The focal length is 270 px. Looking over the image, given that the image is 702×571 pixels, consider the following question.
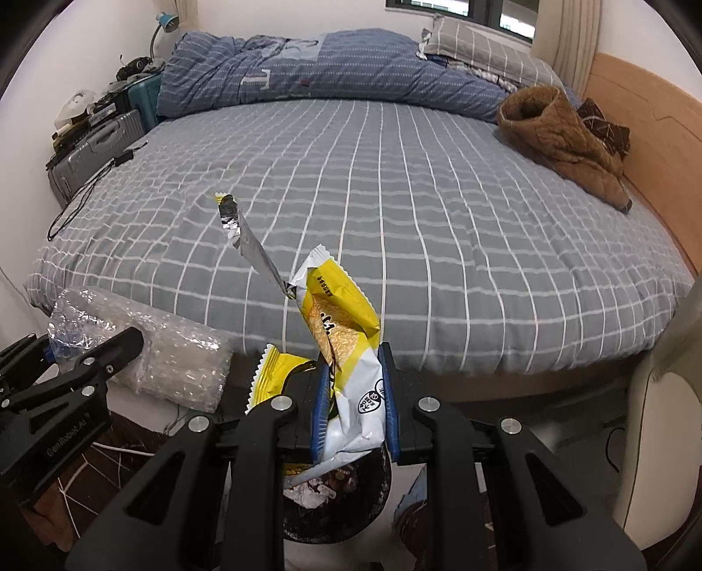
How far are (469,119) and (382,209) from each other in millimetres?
774

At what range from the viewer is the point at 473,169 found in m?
0.488

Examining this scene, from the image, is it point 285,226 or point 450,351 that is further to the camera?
point 285,226

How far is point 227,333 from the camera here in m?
0.270

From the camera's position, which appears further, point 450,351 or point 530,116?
point 530,116

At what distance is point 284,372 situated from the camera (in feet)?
0.382

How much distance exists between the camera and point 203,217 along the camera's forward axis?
13.62 inches

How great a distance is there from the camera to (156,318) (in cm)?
12.5

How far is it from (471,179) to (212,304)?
47.9 centimetres

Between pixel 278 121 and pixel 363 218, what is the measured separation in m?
0.569

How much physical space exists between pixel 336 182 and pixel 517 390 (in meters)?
0.494

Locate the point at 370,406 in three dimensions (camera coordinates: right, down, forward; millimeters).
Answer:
(4, 42, 88)

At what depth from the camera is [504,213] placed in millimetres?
396

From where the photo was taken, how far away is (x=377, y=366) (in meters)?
0.098

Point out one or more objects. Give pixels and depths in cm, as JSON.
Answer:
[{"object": "bubble wrap", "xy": [176, 360], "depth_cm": 12.3}]

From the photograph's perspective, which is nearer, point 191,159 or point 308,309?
point 308,309

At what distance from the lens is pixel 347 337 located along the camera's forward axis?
0.359 ft

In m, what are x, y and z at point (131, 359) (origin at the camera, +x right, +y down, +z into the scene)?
(-0.133, 0.043, 0.113)
